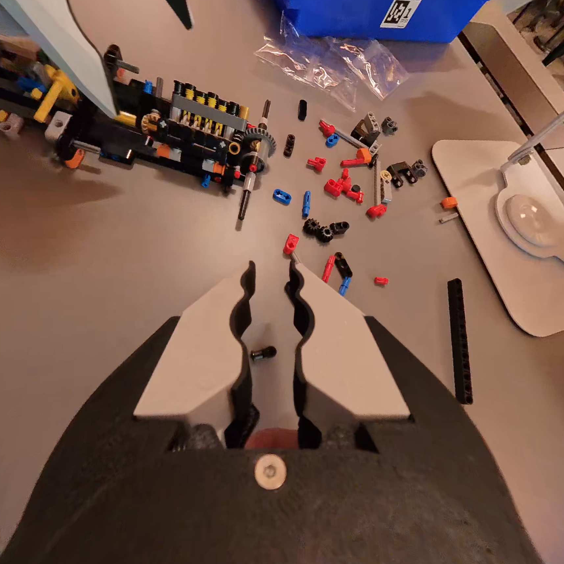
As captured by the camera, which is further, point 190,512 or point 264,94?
point 264,94

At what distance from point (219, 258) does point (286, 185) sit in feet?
0.300

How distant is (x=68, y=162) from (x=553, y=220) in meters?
0.459

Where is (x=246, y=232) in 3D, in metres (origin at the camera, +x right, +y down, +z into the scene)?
(-0.028, -0.038, 0.203)

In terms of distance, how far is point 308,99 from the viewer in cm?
27.6

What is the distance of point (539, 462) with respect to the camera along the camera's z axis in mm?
205

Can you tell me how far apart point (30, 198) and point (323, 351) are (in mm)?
209

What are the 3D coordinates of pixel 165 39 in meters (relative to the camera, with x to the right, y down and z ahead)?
(-0.108, -0.223, 0.247)

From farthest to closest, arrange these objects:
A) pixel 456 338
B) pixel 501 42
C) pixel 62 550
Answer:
pixel 501 42 > pixel 456 338 > pixel 62 550

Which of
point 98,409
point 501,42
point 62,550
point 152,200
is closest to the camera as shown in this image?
point 62,550

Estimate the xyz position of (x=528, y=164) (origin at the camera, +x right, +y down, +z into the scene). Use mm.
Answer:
(299, -143, 337)

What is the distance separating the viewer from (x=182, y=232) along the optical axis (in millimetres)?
188

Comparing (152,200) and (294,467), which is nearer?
(294,467)

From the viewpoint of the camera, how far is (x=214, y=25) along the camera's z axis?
273 mm

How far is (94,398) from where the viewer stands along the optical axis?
0.064 metres

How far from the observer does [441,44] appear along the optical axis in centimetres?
39.5

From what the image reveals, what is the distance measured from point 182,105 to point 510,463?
355 millimetres

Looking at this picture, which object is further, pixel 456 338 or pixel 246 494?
pixel 456 338

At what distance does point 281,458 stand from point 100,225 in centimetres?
18.6

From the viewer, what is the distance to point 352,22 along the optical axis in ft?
1.025

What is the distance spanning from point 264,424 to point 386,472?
0.126 m

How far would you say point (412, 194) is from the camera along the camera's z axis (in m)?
0.271

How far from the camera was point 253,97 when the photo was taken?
0.834 feet
